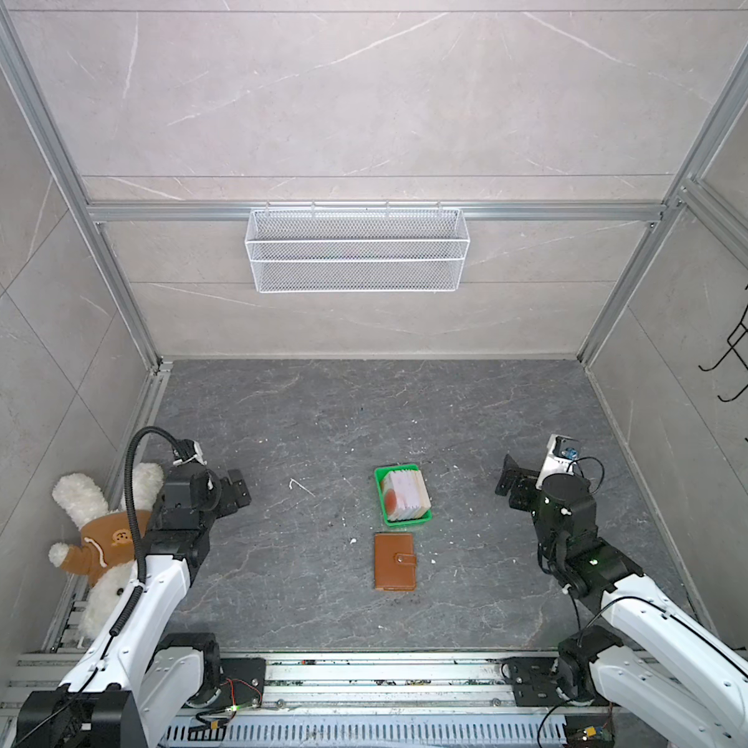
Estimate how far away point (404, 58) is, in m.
0.742
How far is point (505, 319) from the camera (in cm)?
117.9
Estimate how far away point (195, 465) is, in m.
0.681
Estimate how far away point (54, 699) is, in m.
0.404
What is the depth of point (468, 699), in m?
0.742
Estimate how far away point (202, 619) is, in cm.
81.9
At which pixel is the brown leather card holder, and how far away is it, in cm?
(394, 560), 86.4 cm
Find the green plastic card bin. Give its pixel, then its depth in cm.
(379, 472), 97.6 cm
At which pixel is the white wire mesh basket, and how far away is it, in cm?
(280, 258), 95.5 cm
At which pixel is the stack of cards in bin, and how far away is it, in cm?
(405, 492), 92.2 cm
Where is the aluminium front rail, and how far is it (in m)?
(294, 683), 0.762 m
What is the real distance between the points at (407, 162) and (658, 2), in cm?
43.5
